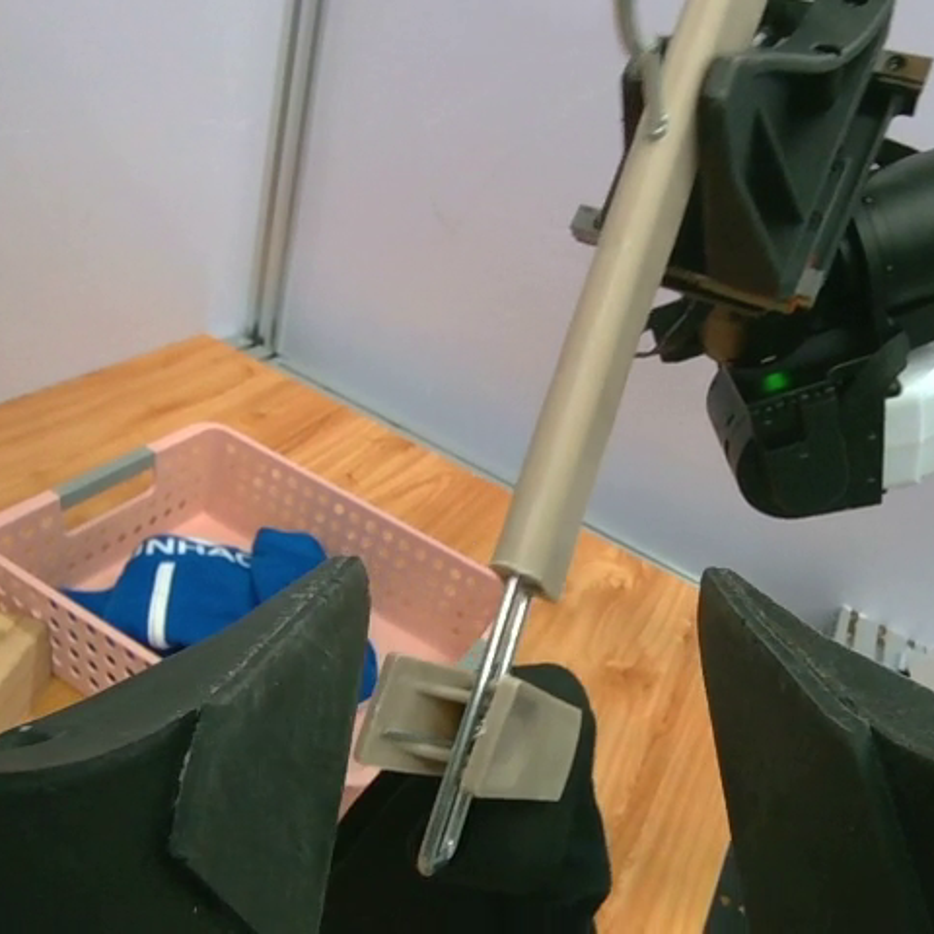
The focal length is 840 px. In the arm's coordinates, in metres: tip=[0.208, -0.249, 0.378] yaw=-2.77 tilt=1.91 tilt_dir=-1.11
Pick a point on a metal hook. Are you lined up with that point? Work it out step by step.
Metal hook: at (648, 69)
Going straight down, the gripper lands at: (530, 580)
Offset right in the image: about 0.004 m
Offset up in the image: about 0.080 m
Image right, in the arm's axes = (cos(yaw), sin(yaw)) = (cos(-2.77), sin(-2.77)) = (-0.932, -0.363)
Image up, in the arm's axes = (-sin(yaw), cos(yaw)) = (0.363, -0.932)
Move = offset right * image right + offset up * image up = 0.004 * (-0.932, -0.363) + 0.080 * (0.363, -0.932) = (0.025, -0.076) m
Goal = tip + move = (0.208, -0.249) + (0.025, -0.076) = (0.233, -0.325) m
Length of the move = sqrt(0.025^2 + (-0.076)^2) = 0.080 m
Lined up (within 0.02 m)? 0.080 >= 0.02, so no
